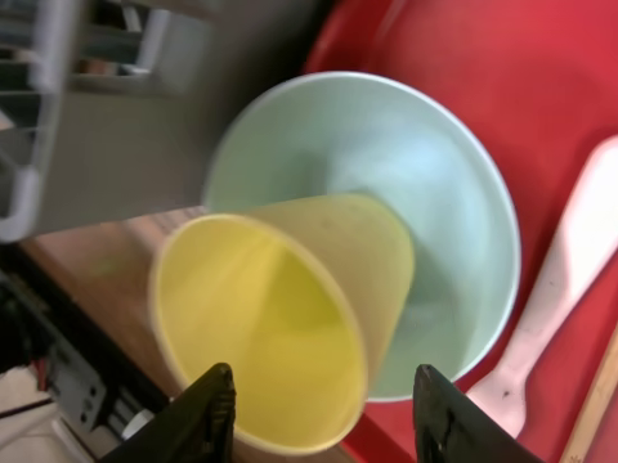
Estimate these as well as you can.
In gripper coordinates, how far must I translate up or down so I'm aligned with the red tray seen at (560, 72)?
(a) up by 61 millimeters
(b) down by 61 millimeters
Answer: a
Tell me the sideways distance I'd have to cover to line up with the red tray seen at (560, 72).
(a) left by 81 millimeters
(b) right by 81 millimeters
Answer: b
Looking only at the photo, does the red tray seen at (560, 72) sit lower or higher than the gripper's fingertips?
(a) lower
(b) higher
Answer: b
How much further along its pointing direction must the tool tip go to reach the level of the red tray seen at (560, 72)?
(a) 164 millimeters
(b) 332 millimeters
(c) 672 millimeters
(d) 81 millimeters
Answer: d
